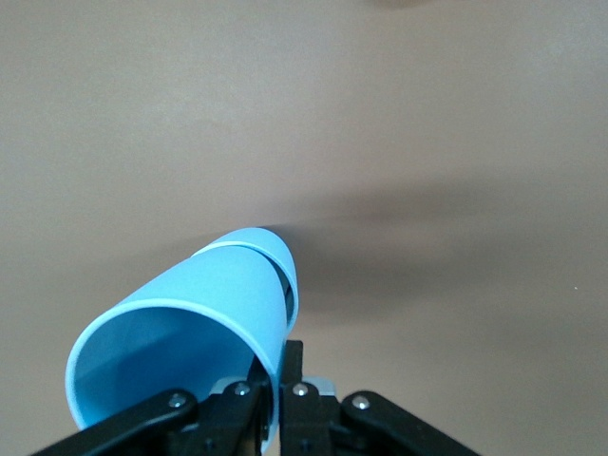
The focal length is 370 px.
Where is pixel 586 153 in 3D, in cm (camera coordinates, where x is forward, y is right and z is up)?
(30.9, 23.8, 6.5)

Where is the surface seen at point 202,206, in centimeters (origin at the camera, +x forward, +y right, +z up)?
(32.2, -9.1, 2.0)

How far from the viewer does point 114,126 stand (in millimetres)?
307

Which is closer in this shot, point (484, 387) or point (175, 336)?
point (175, 336)

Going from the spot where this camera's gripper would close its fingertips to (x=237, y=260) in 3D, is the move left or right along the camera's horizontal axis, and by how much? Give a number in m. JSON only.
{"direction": "left", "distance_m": 0.023}

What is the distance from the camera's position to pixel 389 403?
0.110 metres

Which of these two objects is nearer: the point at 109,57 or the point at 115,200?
the point at 109,57

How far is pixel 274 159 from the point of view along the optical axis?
31.3cm

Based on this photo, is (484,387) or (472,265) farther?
(484,387)

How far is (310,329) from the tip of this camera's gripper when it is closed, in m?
0.189

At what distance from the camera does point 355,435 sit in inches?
4.12

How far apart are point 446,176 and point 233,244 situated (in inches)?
7.46

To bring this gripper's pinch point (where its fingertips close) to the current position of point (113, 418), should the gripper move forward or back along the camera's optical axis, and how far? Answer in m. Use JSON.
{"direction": "back", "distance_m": 0.062}

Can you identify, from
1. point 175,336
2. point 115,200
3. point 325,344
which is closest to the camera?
point 175,336

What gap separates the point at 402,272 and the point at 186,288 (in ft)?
0.794

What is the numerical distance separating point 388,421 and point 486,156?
0.895 feet

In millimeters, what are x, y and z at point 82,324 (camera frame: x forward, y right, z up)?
(350, -215, -91)

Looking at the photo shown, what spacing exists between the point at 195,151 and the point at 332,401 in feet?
0.822

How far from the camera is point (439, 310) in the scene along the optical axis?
34.3 cm

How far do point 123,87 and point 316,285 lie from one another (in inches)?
9.25

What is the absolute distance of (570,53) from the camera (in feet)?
0.955

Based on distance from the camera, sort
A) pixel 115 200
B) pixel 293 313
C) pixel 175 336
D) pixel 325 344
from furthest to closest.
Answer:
pixel 325 344 → pixel 115 200 → pixel 293 313 → pixel 175 336

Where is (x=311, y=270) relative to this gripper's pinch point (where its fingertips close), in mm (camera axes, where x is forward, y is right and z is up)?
(171, 15, 23)

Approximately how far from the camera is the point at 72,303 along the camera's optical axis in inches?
13.57

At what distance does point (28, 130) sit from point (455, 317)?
413mm

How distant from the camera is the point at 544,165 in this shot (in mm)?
311

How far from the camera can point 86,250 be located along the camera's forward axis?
0.333m
